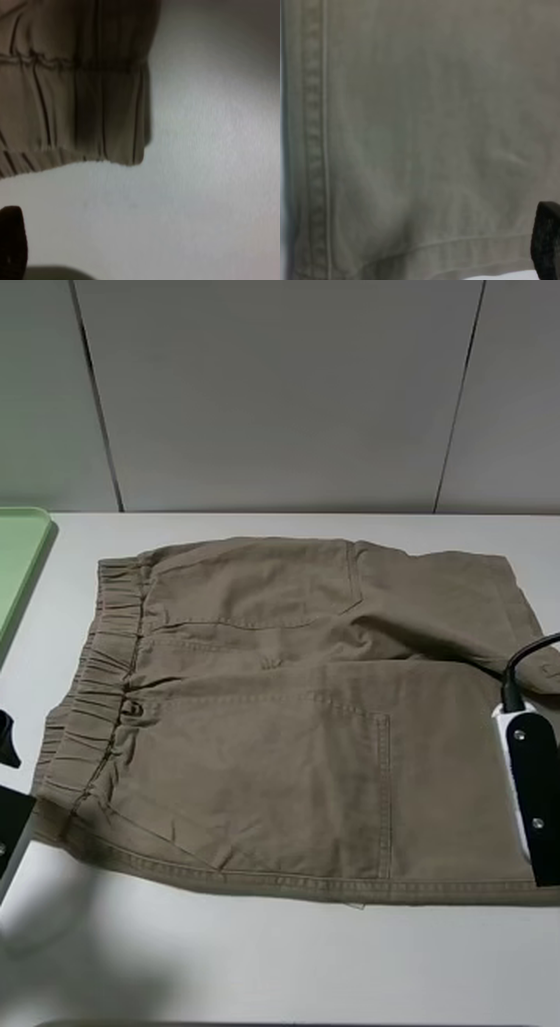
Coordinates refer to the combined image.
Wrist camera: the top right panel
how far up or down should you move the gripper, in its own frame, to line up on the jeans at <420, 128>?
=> 16 mm up.
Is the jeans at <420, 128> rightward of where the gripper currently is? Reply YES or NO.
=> YES.
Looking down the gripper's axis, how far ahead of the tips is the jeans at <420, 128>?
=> I'd say 51 mm.
